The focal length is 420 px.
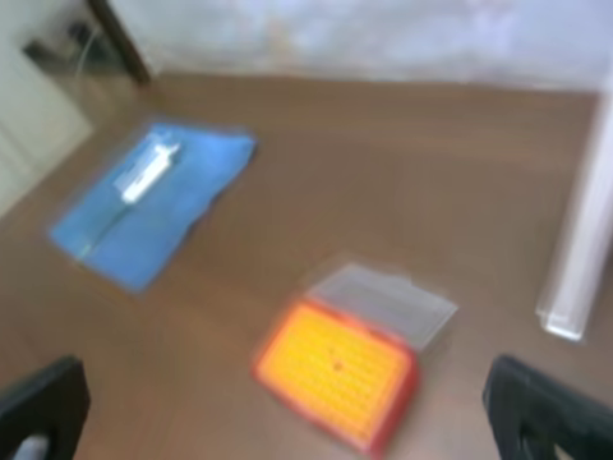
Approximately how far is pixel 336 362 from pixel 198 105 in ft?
2.147

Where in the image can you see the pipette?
(148, 178)

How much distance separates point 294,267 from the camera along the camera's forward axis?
0.506 m

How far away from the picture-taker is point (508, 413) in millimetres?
91

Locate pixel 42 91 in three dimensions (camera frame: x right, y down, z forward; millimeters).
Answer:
(-1027, -540, 1572)

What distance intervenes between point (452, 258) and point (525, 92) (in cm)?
27.7

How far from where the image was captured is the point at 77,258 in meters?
0.657

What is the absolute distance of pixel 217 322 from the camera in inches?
19.33

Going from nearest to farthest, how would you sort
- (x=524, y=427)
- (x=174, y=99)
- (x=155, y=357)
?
1. (x=524, y=427)
2. (x=155, y=357)
3. (x=174, y=99)

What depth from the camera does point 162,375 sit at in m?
0.469

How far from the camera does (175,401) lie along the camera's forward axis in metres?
0.442

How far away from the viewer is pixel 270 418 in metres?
0.399

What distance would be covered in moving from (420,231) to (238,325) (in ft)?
0.769

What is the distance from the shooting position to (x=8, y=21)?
142.3 cm

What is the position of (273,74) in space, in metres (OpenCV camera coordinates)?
(-0.065, -0.304, 0.819)

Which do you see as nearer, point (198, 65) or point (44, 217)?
point (44, 217)

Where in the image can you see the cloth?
(180,192)

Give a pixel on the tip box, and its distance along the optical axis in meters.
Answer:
(336, 372), 0.353 meters

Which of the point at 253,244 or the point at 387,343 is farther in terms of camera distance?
the point at 253,244

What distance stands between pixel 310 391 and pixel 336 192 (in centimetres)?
28.6
